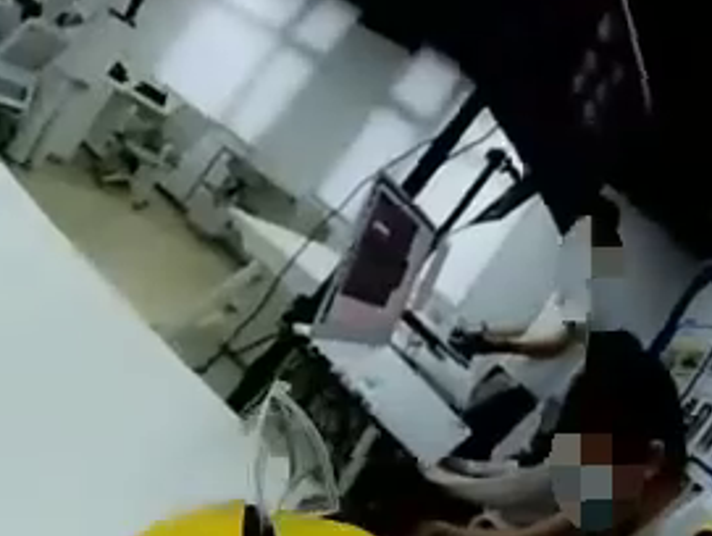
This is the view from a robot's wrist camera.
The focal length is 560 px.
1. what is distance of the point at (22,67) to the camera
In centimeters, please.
244.4 centimeters.
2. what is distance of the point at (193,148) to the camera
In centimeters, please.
483.6 centimeters.
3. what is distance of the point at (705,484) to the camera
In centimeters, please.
198.4 centimeters.
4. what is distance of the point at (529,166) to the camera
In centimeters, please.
83.5 centimeters.
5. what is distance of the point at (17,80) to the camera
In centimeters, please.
245.7 centimeters.
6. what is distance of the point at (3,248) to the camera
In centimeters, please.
56.2 centimeters.
